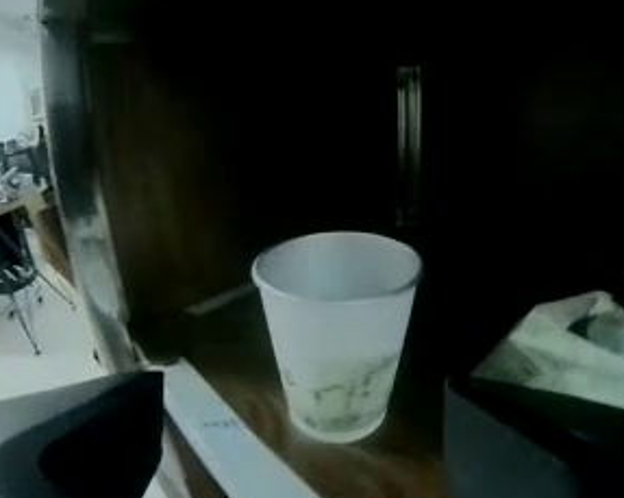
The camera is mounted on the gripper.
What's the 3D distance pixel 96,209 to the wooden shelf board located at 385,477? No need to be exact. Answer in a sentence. The straight-line distance between pixel 96,209 and the wooden shelf board located at 385,477 is 232 mm.
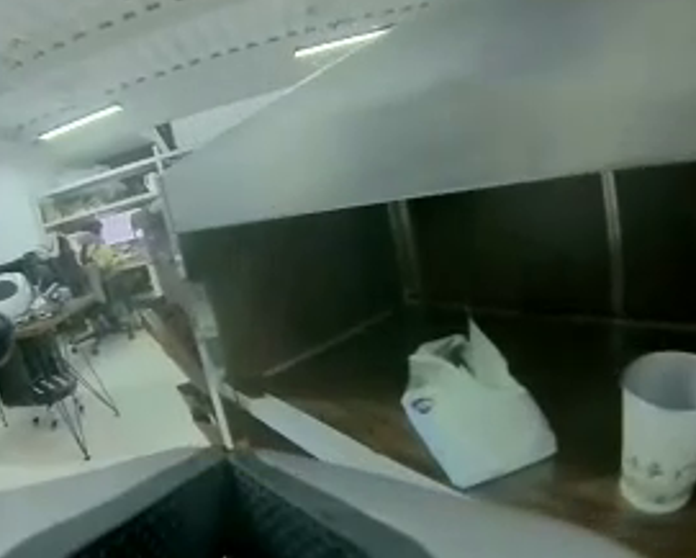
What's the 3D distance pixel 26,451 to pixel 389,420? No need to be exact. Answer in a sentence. The straight-line distance between pixel 26,451 and pixel 389,420 is 2187 mm.
